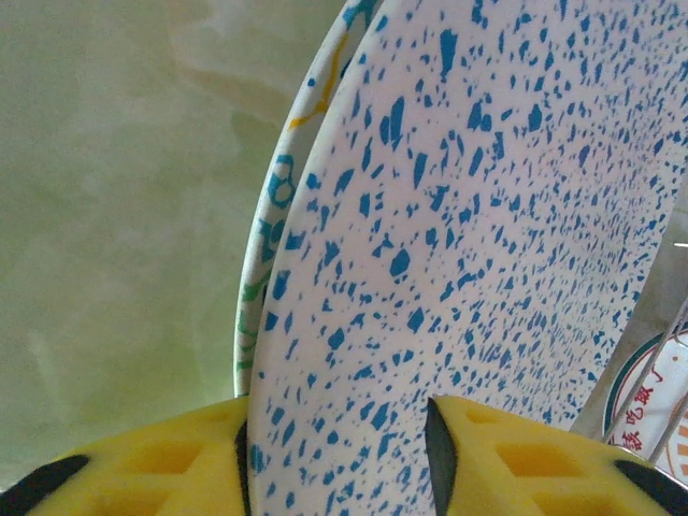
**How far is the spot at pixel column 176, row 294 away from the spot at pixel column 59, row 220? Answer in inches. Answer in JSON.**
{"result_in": 1.0}

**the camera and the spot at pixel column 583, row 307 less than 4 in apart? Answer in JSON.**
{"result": false}

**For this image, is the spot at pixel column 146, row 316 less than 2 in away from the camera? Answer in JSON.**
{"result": false}

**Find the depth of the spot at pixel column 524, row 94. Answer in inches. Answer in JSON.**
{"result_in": 4.2}

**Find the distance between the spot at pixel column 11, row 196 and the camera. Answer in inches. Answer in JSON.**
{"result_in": 2.5}

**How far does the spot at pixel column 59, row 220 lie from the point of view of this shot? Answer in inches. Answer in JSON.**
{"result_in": 2.7}

